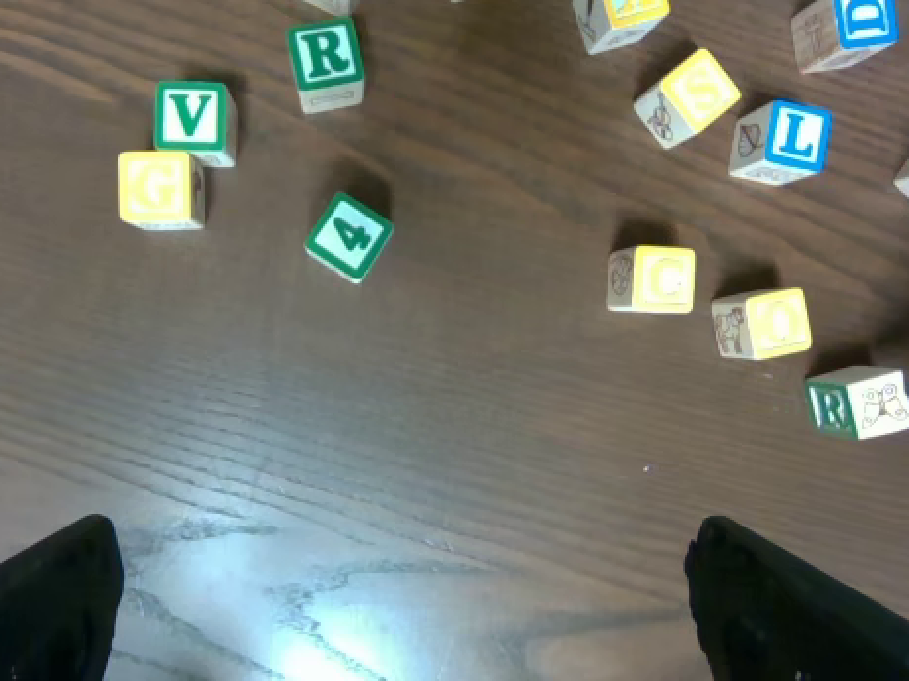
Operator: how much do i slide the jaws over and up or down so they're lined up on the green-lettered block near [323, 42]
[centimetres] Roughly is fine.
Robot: left 3 cm, then up 6 cm
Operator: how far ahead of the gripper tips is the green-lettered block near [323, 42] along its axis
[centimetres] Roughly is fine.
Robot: ~24 cm
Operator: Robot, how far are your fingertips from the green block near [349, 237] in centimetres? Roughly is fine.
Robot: ~20 cm
